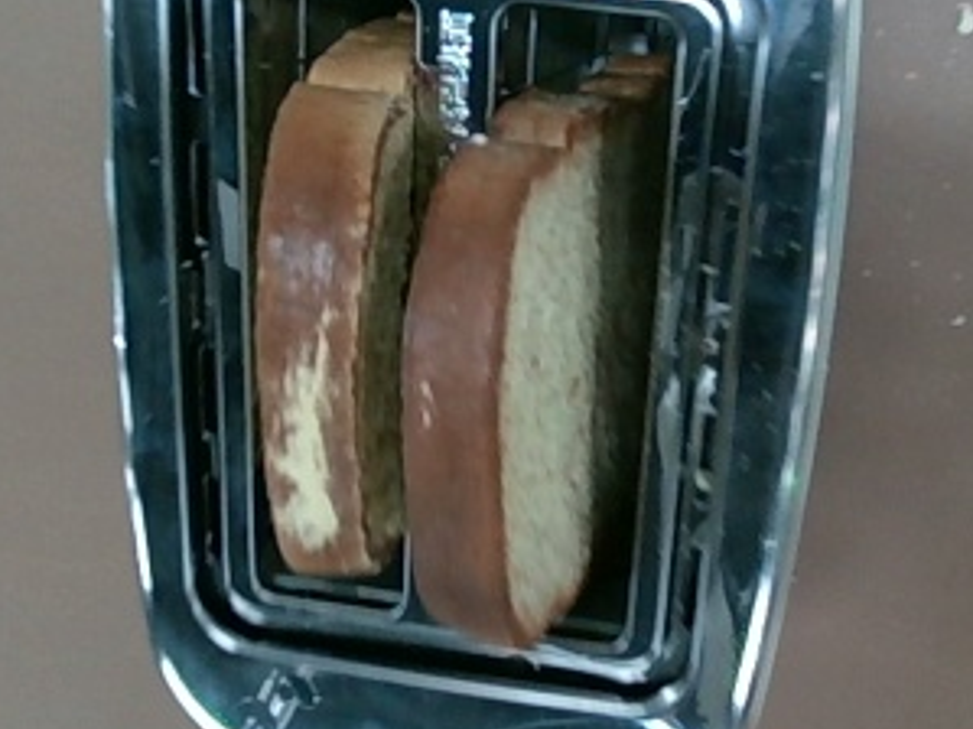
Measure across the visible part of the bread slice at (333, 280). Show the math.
Real span ≈ 10.6 cm
Opposite edges: (318, 574), (347, 38)
Span in the image = √((347 − 318)² + (574 − 38)²) = 537 px
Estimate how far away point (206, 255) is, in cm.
26.9
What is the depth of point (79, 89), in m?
0.447
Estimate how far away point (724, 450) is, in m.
0.267
